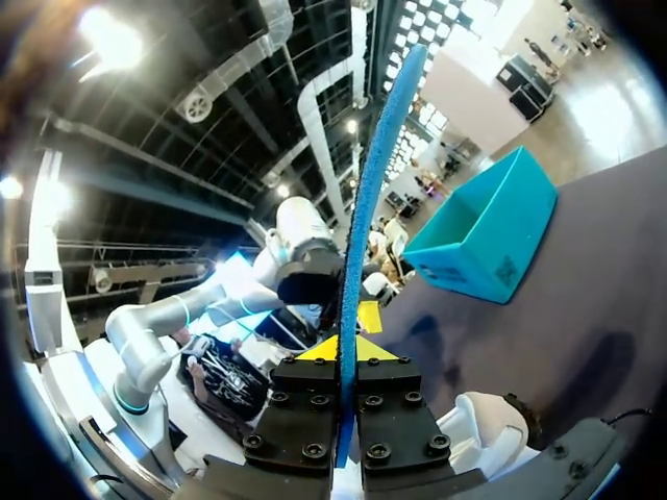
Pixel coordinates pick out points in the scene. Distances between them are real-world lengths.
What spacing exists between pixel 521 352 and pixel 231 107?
6152mm

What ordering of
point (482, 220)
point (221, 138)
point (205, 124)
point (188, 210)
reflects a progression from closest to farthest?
point (482, 220) → point (205, 124) → point (221, 138) → point (188, 210)

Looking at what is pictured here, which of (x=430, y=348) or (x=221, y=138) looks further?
(x=221, y=138)

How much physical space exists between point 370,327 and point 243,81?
5.86 meters

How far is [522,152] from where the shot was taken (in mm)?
303

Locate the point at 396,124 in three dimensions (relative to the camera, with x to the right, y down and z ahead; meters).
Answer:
(0.015, -0.040, 0.057)

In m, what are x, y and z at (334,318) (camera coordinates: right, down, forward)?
(-0.024, 0.104, 0.359)

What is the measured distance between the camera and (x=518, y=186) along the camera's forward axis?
0.983 ft

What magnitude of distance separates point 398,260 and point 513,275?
2073 mm

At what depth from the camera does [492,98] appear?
3.24 metres

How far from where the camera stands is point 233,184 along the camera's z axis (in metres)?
5.88

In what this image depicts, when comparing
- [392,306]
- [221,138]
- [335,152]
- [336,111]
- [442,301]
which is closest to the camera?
[442,301]

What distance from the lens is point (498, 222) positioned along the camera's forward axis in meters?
0.30

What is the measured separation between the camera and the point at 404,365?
79mm

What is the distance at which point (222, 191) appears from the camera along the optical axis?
5690 mm

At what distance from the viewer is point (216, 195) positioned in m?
5.67

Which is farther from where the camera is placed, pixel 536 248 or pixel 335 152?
pixel 335 152

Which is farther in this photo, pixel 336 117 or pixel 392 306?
pixel 336 117

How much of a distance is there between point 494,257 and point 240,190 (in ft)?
23.99

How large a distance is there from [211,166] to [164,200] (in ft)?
5.29

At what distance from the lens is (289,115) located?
206.70 inches

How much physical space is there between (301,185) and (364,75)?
4.53 m

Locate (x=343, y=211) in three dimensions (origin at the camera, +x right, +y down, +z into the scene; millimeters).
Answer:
(-179, -1608, 7878)
